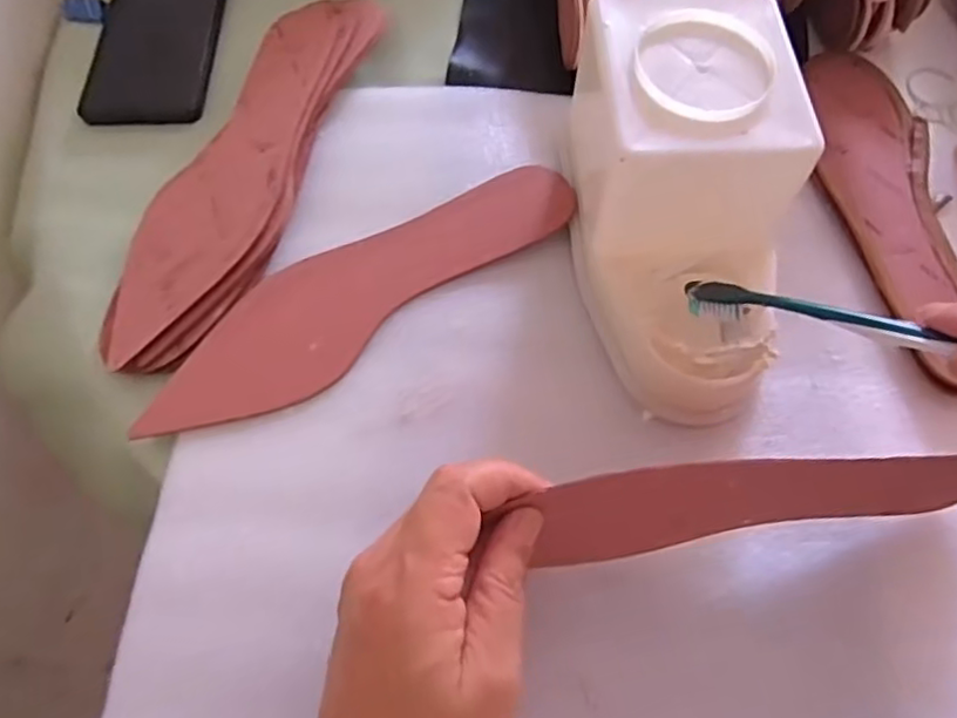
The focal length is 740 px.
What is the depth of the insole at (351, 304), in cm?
40.8
